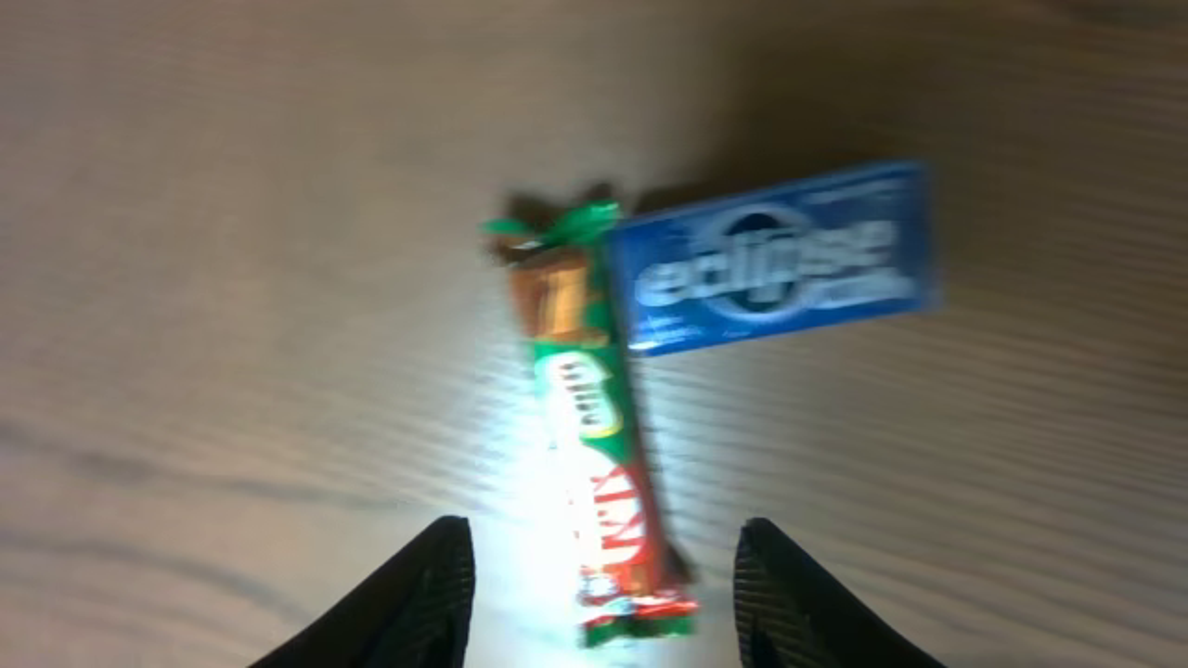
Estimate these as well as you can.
Input: I'm about to grab the blue Eclipse box. How wide is it (millimetres)? Tell me briefly.
Output: The blue Eclipse box is roughly 37 millimeters across.
Input: Depth of the KitKat bar from the viewer (millimetres)? Answer in a sentence.
Output: The photo places the KitKat bar at a depth of 193 millimeters.
Input: So how far away from us is the blue Eclipse box in this picture (millimetres)? Answer in a sentence.
Output: The camera is separated from the blue Eclipse box by 154 millimeters.
